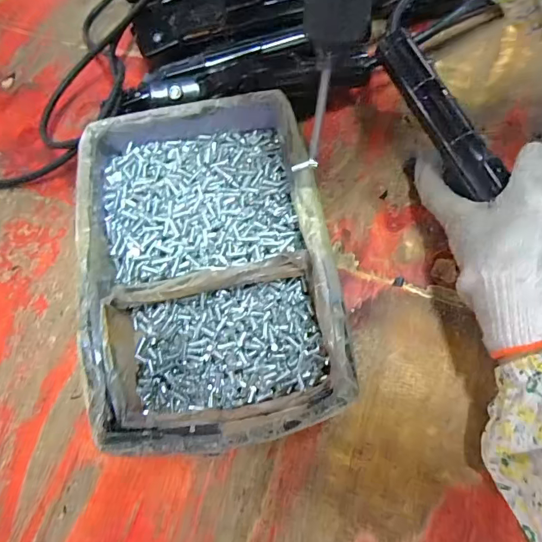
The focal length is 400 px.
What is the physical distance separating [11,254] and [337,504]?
1.106 ft

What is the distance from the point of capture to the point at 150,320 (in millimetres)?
299

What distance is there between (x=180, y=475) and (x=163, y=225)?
0.620 feet

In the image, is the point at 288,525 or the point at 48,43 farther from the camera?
the point at 48,43

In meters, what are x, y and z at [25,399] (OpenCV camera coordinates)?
(-0.191, 0.100, 0.304)

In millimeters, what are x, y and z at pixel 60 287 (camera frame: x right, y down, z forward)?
(-180, 15, 336)

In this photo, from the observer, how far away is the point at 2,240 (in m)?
0.354

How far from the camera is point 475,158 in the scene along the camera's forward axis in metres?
0.296

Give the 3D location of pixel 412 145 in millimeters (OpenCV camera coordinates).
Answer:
(132, -117, 377)

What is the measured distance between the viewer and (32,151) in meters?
0.388

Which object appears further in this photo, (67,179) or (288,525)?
(67,179)

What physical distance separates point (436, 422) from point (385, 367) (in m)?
0.051

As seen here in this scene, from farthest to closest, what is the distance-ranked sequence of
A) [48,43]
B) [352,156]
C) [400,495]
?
[48,43] > [352,156] > [400,495]

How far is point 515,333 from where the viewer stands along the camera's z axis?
250 millimetres

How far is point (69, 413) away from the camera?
0.983 ft

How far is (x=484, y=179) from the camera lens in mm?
294

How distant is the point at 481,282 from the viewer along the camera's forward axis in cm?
26.4

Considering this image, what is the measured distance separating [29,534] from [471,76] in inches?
21.27

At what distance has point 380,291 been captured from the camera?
0.327m

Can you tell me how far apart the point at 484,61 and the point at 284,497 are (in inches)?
17.36

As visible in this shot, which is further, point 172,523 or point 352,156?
point 352,156

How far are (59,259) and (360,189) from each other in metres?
0.276

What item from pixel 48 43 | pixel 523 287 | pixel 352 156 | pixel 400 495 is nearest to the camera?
pixel 523 287
